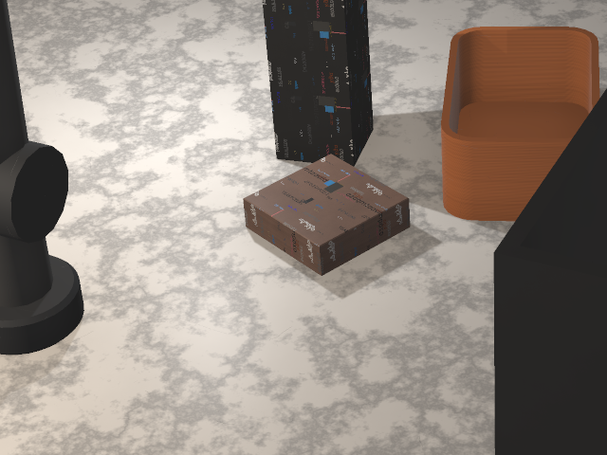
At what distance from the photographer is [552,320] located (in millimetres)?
1095

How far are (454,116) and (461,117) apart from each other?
72 millimetres

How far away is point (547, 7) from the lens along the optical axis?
181.5 cm

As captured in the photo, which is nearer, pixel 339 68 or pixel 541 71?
pixel 339 68

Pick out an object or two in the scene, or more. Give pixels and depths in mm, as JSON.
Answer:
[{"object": "box", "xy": [326, 213], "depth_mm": 1470}]

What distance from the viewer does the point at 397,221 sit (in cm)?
148.5

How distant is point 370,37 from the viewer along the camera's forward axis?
1.787m

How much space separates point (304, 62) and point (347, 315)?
0.842 feet

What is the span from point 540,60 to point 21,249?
21.57 inches

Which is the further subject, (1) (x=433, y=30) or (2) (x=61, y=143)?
(1) (x=433, y=30)

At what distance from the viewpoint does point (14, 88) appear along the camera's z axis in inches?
51.00

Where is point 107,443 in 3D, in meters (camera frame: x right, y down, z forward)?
(-0.147, 0.162, 1.294)

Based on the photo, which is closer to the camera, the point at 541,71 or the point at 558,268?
the point at 558,268

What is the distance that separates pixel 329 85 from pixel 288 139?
7.5 cm

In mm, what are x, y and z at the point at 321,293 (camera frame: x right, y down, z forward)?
(15, 55, 1430)

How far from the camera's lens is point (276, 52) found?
5.045 ft

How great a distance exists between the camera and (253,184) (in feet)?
5.160

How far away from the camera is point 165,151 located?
1.630 meters
